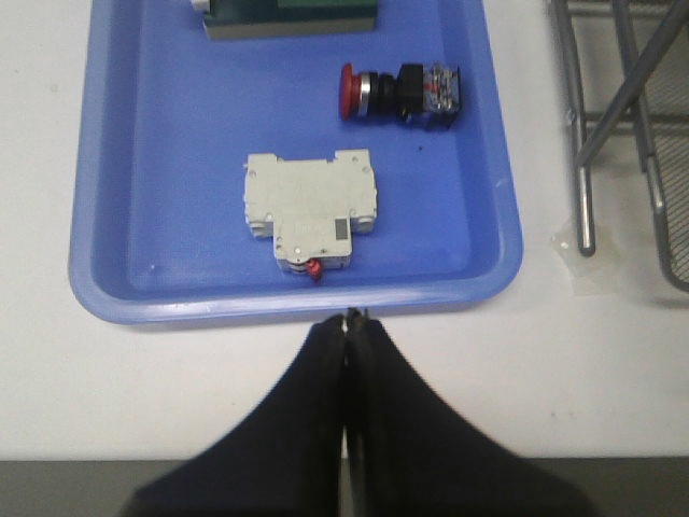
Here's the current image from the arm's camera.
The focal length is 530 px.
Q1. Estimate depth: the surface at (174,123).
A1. 35.8 centimetres.

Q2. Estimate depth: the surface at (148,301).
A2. 29.8 centimetres.

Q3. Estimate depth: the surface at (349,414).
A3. 10.7 centimetres.

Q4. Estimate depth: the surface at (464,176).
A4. 34.9 centimetres.

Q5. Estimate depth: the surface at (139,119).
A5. 35.6 centimetres.

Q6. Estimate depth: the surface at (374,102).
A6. 34.3 centimetres.

